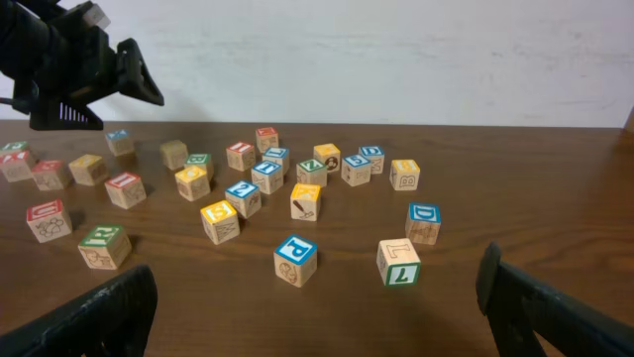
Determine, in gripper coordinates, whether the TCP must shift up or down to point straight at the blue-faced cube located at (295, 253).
Down.
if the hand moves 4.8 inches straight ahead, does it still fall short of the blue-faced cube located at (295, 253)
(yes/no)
Yes.
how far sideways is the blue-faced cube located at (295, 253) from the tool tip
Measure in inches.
0.7 inches left.
